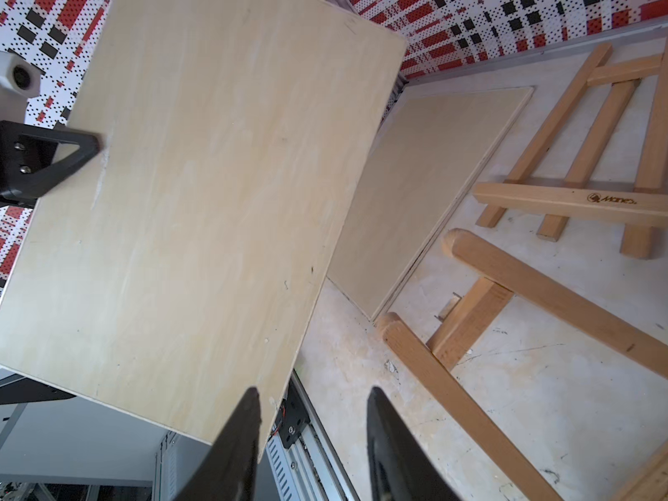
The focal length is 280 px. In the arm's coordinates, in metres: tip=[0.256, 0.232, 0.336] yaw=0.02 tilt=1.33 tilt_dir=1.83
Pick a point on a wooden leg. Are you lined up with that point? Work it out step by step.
Wooden leg: at (486, 299)
Where the gripper would land, going straight down: (513, 478)
Error right in the picture ~ 0.047 m (as if seen from straight overhead; perspective puts the point's pixel left of the landing spot)
Error up in the picture ~ 0.075 m
Picture right, in the arm's axes = (cos(yaw), sin(yaw)) = (cos(0.02), sin(0.02)) = (1.000, 0.020)
Picture up, in the arm's axes = (-sin(yaw), cos(yaw)) = (-0.020, 1.000)
Move = error right * picture right + error up * picture up = 0.047 * (1.000, 0.020) + 0.075 * (-0.020, 1.000) = (0.045, 0.076) m
Target = tip + move = (0.256, 0.232) + (0.045, 0.076) = (0.301, 0.308) m
Distance to move = sqrt(0.045**2 + 0.076**2) = 0.088 m
Lined up (within 0.02 m)? 0.088 >= 0.02, so no
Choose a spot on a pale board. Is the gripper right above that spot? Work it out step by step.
Pale board: at (155, 310)
Where the gripper would land, going straight down: (513, 478)
Error right in the picture ~ -0.192 m
Error up in the picture ~ 0.114 m
Picture right, in the arm's axes = (cos(yaw), sin(yaw)) = (cos(0.02), sin(0.02)) = (1.000, 0.020)
Picture up, in the arm's axes = (-sin(yaw), cos(yaw)) = (-0.020, 1.000)
Move = error right * picture right + error up * picture up = -0.192 * (1.000, 0.020) + 0.114 * (-0.020, 1.000) = (-0.194, 0.110) m
Target = tip + move = (0.256, 0.232) + (-0.194, 0.110) = (0.062, 0.342) m
Distance to move = sqrt((-0.194)**2 + 0.110**2) = 0.223 m
Lined up (within 0.02 m)? 0.223 >= 0.02, so no
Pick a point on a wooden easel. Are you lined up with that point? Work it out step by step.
Wooden easel: at (583, 204)
Where the gripper would land, going straight down: (513, 478)
Error right in the picture ~ 0.155 m
Error up in the picture ~ 0.218 m
Picture right, in the arm's axes = (cos(yaw), sin(yaw)) = (cos(0.02), sin(0.02)) = (1.000, 0.020)
Picture up, in the arm's axes = (-sin(yaw), cos(yaw)) = (-0.020, 1.000)
Move = error right * picture right + error up * picture up = 0.155 * (1.000, 0.020) + 0.218 * (-0.020, 1.000) = (0.151, 0.221) m
Target = tip + move = (0.256, 0.232) + (0.151, 0.221) = (0.407, 0.453) m
Distance to move = sqrt(0.151**2 + 0.221**2) = 0.268 m
Lined up (within 0.02 m)? 0.268 >= 0.02, so no
